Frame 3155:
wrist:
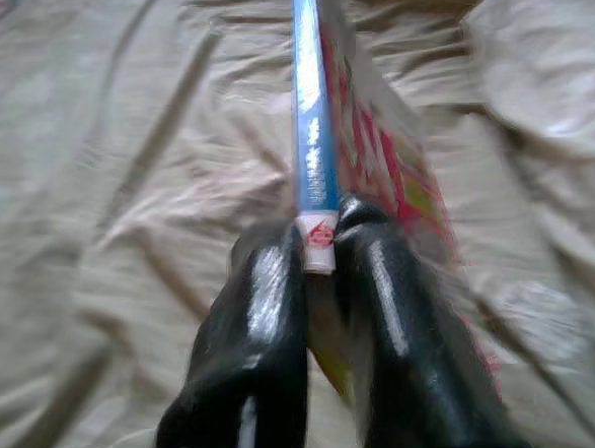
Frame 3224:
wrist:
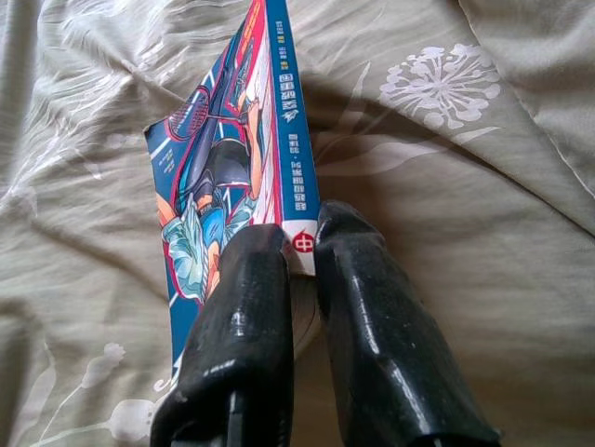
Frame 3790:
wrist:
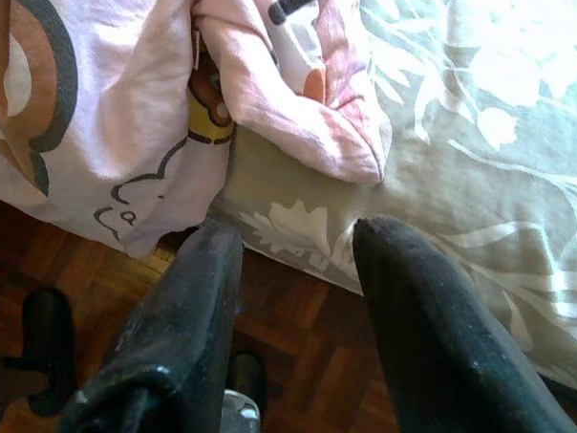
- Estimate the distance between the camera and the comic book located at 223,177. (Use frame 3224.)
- Around 208 mm.
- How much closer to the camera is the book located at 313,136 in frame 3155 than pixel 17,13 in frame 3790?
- 79 mm.
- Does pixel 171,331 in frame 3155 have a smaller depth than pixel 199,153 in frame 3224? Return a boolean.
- False
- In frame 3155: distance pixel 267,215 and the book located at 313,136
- Around 266 mm.
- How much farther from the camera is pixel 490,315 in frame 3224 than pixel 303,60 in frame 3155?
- 22 mm.
